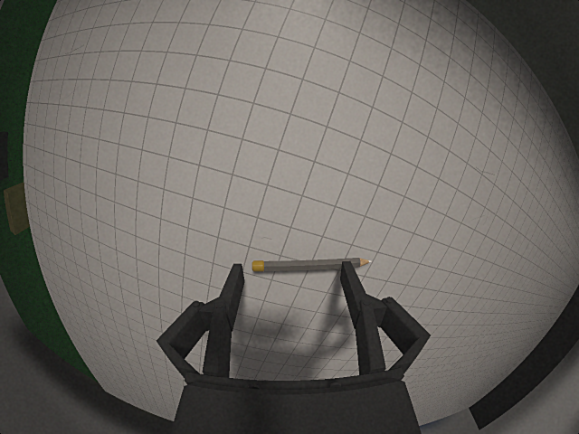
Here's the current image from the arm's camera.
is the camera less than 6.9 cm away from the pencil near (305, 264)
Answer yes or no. no
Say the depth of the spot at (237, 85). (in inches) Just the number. 4.9
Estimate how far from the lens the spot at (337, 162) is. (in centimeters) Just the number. 14.5
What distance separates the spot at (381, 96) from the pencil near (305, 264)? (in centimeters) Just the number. 13.3
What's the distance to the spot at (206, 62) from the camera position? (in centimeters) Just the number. 11.7
